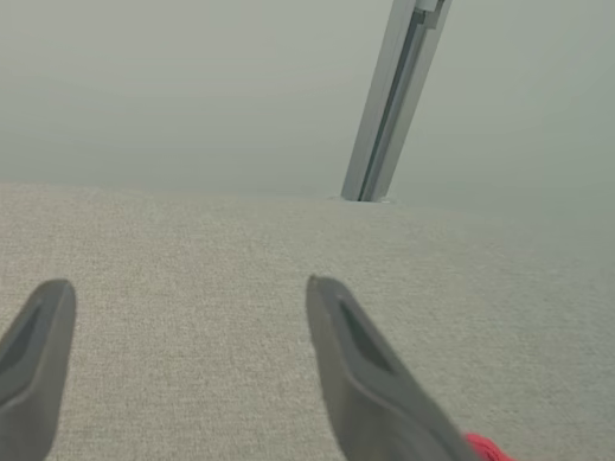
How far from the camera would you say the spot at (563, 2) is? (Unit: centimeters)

The spot at (563, 2) sits about 77.1 cm away.

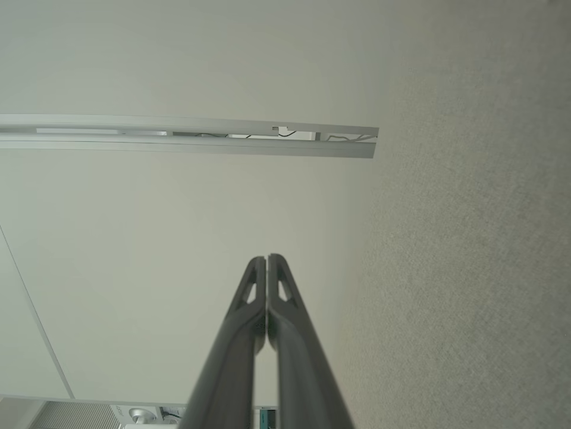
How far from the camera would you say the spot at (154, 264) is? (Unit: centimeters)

The spot at (154, 264) sits about 78.9 cm away.

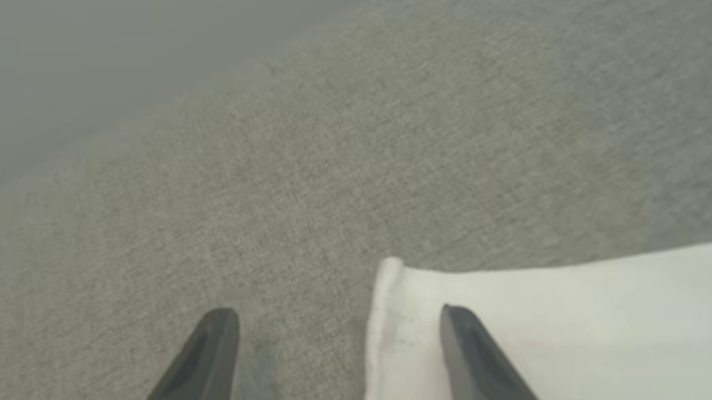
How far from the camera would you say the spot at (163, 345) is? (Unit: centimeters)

The spot at (163, 345) sits about 11.7 cm away.

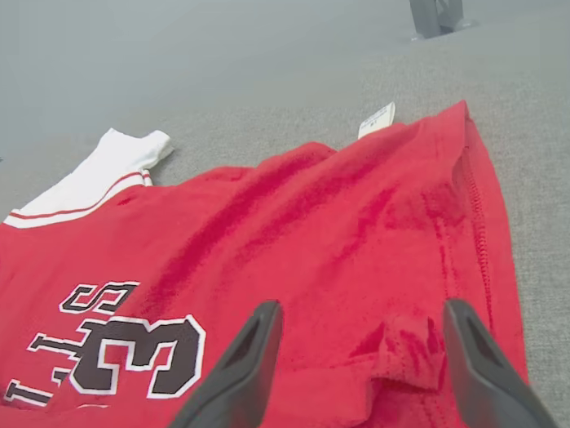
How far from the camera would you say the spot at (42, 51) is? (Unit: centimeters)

The spot at (42, 51) sits about 80.4 cm away.

